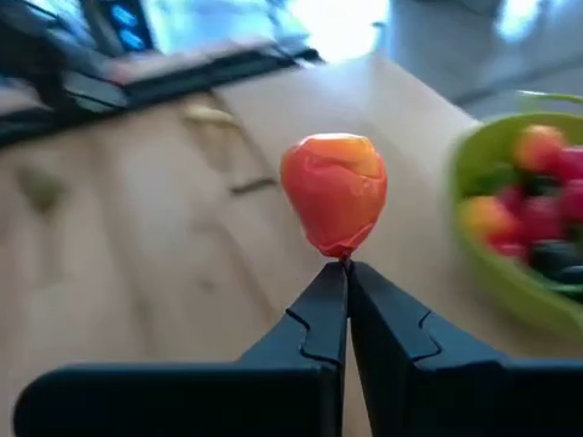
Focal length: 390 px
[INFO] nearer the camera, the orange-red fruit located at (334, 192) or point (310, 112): the orange-red fruit located at (334, 192)
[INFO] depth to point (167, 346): 38.1 cm
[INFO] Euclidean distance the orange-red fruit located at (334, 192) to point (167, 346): 33.3 cm
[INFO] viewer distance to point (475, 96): 210.1 cm
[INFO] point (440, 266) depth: 25.3 cm
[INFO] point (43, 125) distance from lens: 60.1 cm
